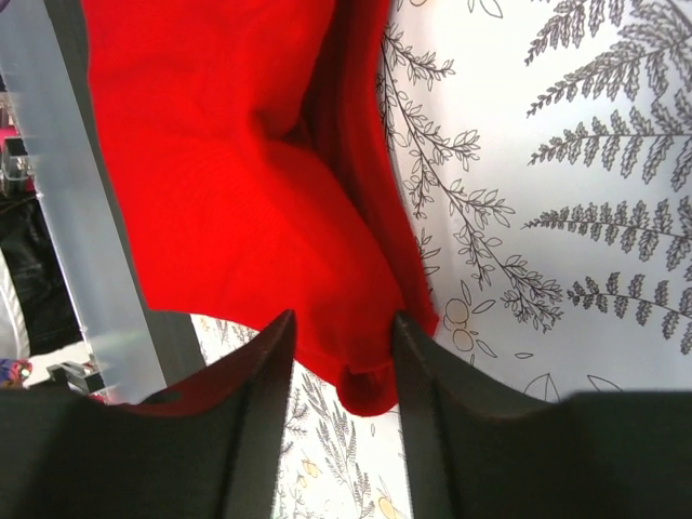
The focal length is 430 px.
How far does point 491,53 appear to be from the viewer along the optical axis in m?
0.12

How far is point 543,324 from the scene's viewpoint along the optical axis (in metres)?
0.12

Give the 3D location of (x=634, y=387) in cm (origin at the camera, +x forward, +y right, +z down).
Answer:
(11.1, 7.6, 3.2)

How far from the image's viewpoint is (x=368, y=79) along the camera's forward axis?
0.462 feet

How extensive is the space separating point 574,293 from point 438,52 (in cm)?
8.0

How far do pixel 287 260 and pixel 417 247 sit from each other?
0.05m

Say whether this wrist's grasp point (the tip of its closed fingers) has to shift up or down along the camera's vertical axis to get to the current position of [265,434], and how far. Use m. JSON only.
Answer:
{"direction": "down", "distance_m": 0.018}

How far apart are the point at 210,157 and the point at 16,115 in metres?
0.71

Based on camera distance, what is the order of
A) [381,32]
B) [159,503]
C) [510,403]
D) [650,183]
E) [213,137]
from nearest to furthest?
[159,503] → [510,403] → [650,183] → [381,32] → [213,137]

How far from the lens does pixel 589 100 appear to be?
4.00 inches

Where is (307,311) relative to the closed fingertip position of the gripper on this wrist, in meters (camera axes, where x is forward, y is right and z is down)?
(0.006, -0.013, -0.002)

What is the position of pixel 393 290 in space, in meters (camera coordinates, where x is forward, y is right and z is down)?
(0.141, 0.015, 0.009)

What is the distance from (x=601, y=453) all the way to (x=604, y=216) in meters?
0.09

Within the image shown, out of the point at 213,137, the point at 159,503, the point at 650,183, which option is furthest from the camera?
the point at 213,137

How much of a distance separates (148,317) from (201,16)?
0.32 m

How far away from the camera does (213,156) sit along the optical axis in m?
0.18

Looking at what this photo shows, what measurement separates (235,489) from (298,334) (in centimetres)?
9.6

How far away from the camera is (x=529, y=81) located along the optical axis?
11.0cm

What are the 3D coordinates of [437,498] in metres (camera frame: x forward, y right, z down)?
(0.072, 0.016, 0.040)

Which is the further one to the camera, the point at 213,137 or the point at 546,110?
the point at 213,137

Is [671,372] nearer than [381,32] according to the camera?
Yes

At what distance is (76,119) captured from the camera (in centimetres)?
42.8

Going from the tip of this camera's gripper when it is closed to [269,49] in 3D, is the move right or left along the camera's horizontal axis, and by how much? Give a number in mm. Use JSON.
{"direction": "left", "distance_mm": 21}

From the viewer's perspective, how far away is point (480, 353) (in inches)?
5.63

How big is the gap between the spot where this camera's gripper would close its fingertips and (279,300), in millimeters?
43

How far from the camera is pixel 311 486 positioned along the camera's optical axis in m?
0.26

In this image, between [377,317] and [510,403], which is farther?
[377,317]
